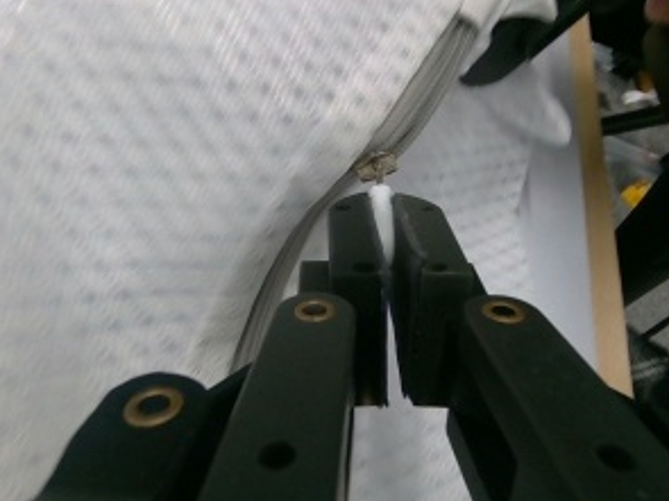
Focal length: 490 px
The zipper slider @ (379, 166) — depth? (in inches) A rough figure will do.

5 inches

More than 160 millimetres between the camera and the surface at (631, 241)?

yes

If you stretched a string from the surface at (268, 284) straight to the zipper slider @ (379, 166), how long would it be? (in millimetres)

45 millimetres

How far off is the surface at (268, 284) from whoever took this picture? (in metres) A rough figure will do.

0.14 metres

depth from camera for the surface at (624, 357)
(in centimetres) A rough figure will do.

19 centimetres

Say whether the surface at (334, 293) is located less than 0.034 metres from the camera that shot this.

no

